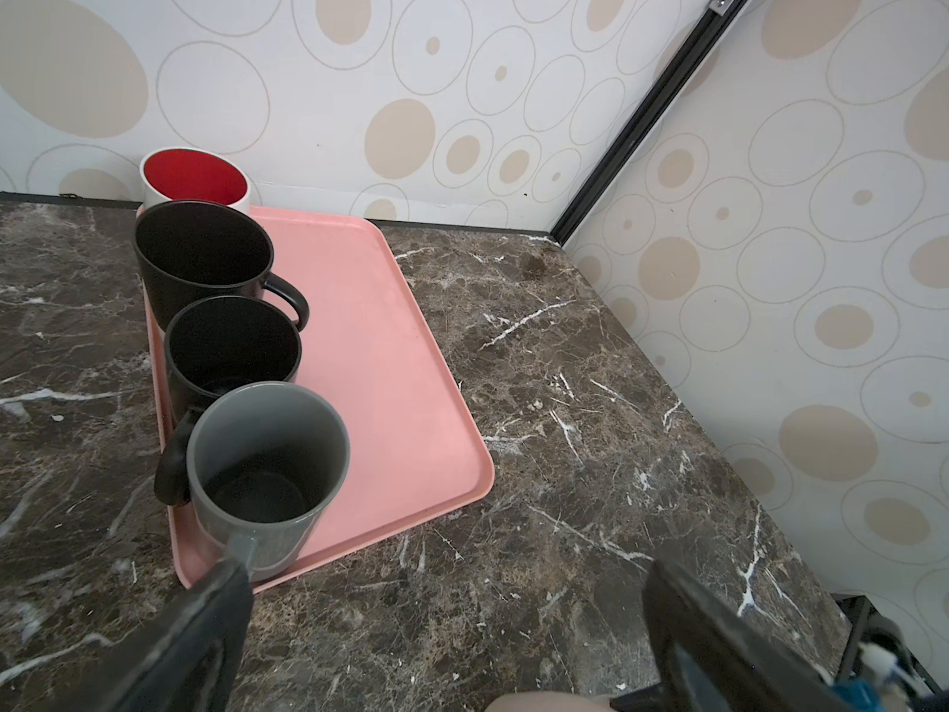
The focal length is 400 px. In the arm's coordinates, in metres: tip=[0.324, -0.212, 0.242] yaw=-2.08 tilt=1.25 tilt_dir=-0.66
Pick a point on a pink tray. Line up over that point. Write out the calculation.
Pink tray: pixel (372, 364)
Going straight down, the gripper lands at: (282, 690)
Offset right in the picture ≈ 0.024 m
Offset up in the picture ≈ 0.253 m
Picture right, in the arm's axes = (cos(yaw), sin(yaw)) = (cos(-2.08), sin(-2.08)) = (-0.487, -0.873)
Picture up, in the arm's axes = (-sin(yaw), cos(yaw)) = (0.873, -0.487)
Move = offset right × picture right + offset up × picture up = 0.024 × (-0.487, -0.873) + 0.253 × (0.873, -0.487) = (0.209, -0.144) m
Target = tip + move = (0.324, -0.212) + (0.209, -0.144) = (0.533, -0.356) m
Distance to move = √(0.209² + (-0.144)²) = 0.254 m
Already lined up (within 0.02 m)? 0.254 ≥ 0.02, so no
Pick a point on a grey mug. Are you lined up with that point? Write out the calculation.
Grey mug: pixel (269, 443)
Going straight down, the gripper lands at: (282, 690)
Offset right in the picture ≈ -0.049 m
Offset up in the picture ≈ 0.120 m
Picture right, in the arm's axes = (cos(yaw), sin(yaw)) = (cos(-2.08), sin(-2.08)) = (-0.487, -0.873)
Picture up, in the arm's axes = (-sin(yaw), cos(yaw)) = (0.873, -0.487)
Move = offset right × picture right + offset up × picture up = -0.049 × (-0.487, -0.873) + 0.120 × (0.873, -0.487) = (0.129, -0.016) m
Target = tip + move = (0.324, -0.212) + (0.129, -0.016) = (0.453, -0.228) m
Distance to move = √(0.129² + (-0.016)²) = 0.130 m
Lined up (within 0.02 m)? 0.130 ≥ 0.02, so no
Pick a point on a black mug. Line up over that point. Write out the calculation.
Black mug: pixel (206, 253)
Going straight down, the gripper lands at: (282, 690)
Offset right in the picture ≈ -0.138 m
Offset up in the picture ≈ 0.254 m
Picture right, in the arm's axes = (cos(yaw), sin(yaw)) = (cos(-2.08), sin(-2.08)) = (-0.487, -0.873)
Picture up, in the arm's axes = (-sin(yaw), cos(yaw)) = (0.873, -0.487)
Move = offset right × picture right + offset up × picture up = -0.138 × (-0.487, -0.873) + 0.254 × (0.873, -0.487) = (0.289, -0.003) m
Target = tip + move = (0.324, -0.212) + (0.289, -0.003) = (0.613, -0.215) m
Distance to move = √(0.289² + (-0.003)²) = 0.289 m
Already lined up (within 0.02 m)? 0.289 ≥ 0.02, so no
